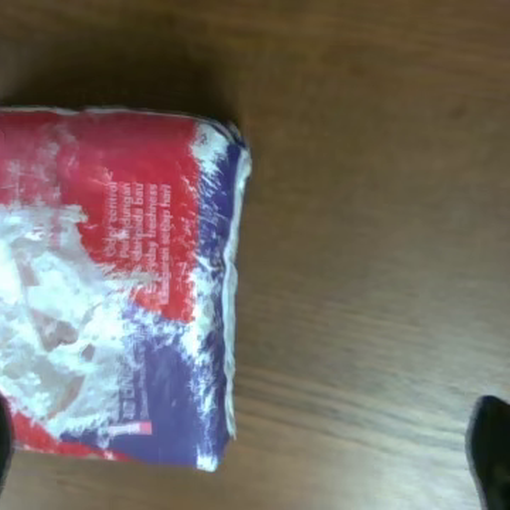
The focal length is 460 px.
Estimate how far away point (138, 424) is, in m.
0.168
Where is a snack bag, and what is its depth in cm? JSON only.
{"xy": [63, 211], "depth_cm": 14.6}
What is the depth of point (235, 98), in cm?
18.4
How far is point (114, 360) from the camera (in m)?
0.160
